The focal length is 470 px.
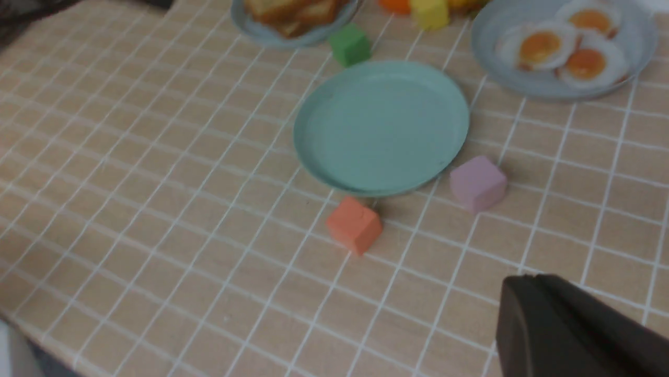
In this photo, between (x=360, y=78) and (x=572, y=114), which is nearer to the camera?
(x=572, y=114)

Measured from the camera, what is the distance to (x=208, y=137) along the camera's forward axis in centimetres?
56.5

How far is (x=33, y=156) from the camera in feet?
2.005

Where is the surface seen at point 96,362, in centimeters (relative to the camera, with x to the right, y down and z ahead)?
(-23.0, 15.3, 44.1)

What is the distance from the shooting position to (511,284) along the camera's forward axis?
0.104m

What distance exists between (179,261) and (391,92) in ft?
0.961

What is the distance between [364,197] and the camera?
47.5 cm

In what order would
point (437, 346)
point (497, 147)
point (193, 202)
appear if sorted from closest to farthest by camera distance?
point (437, 346) → point (497, 147) → point (193, 202)

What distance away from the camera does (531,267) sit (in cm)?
40.6

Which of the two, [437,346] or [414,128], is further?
[414,128]

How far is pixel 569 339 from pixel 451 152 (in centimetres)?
40.0

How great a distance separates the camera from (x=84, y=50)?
71.5 cm

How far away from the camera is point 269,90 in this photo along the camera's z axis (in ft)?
1.924

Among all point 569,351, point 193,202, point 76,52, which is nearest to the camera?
point 569,351

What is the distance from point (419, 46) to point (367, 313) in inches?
13.23

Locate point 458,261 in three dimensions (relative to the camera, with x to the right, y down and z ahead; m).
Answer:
(0.101, 0.057, 0.422)

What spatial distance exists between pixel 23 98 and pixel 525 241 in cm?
69.9

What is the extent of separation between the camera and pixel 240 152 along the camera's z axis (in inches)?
21.33

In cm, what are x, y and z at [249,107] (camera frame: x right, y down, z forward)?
(-11.6, -10.9, 57.8)

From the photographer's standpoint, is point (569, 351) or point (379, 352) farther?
point (379, 352)

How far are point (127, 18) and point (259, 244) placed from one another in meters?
0.488

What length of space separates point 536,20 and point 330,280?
0.387 metres

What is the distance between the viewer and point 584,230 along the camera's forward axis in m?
0.413
